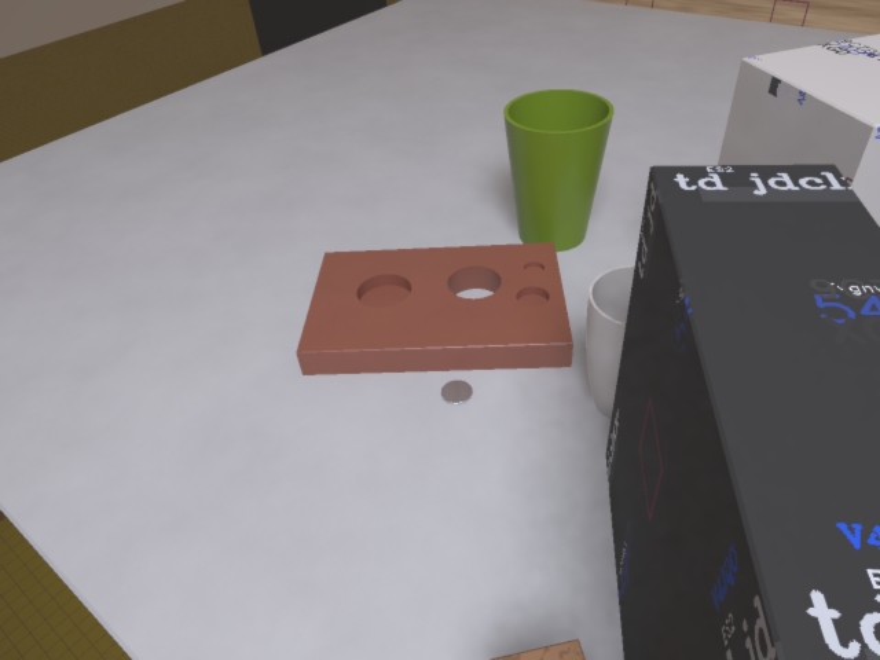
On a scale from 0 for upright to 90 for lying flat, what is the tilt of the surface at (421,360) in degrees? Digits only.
0

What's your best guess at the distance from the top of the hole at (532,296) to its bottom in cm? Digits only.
0.7

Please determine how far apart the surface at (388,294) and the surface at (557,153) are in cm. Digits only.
14.3

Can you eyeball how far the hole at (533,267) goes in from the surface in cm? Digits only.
0.4

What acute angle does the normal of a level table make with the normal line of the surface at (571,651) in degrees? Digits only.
1

